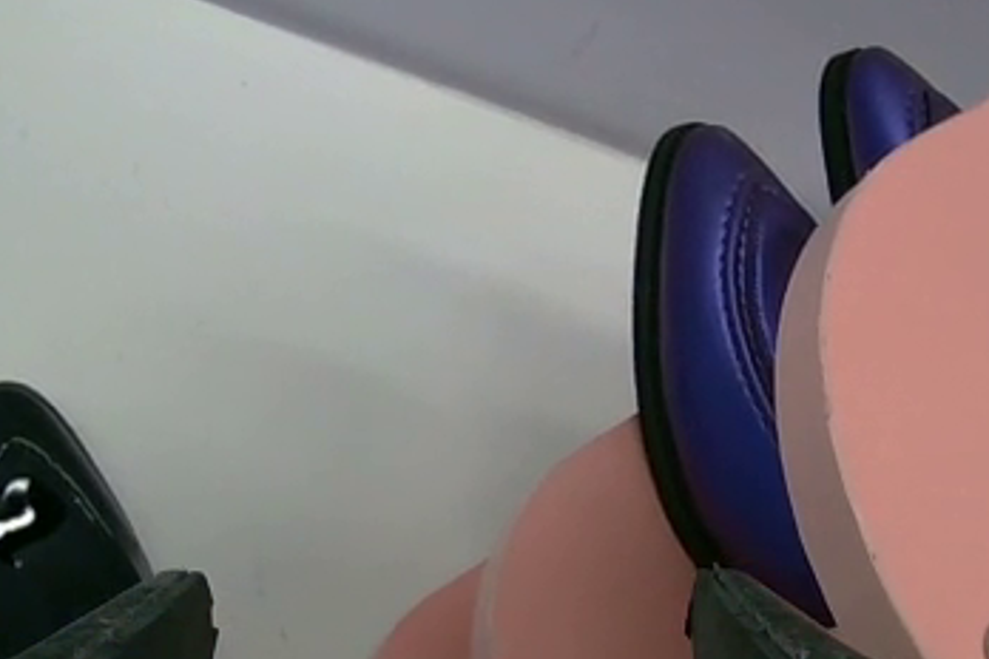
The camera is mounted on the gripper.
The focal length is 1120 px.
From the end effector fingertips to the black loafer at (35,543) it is 343 millimeters.
